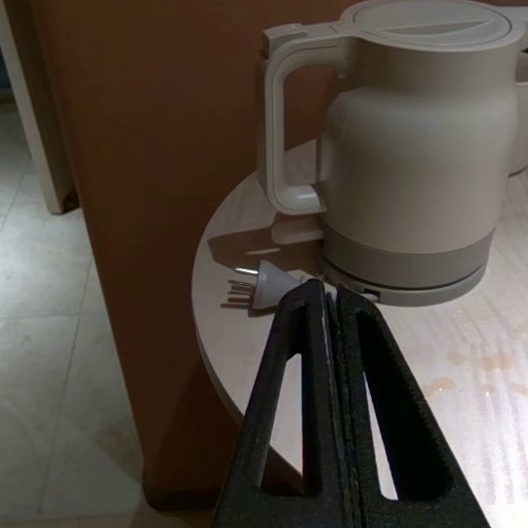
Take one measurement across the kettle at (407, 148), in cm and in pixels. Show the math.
True span ≈ 17.5 cm
Edges: (261, 131), (510, 161)
Apparent span = √((510 - 261)² + (161 - 131)²) = 251 px
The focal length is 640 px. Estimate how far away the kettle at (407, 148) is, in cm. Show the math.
Distance = focal length × true span / apparent span = 640 × 17.5 / 251 = 44.6 cm
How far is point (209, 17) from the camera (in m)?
0.674
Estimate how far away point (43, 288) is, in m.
1.734
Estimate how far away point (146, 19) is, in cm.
66.9
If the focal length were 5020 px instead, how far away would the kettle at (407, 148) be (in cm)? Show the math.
Distance = focal length × true span / apparent span = 5020 × 17.5 / 251 = 350.0 cm
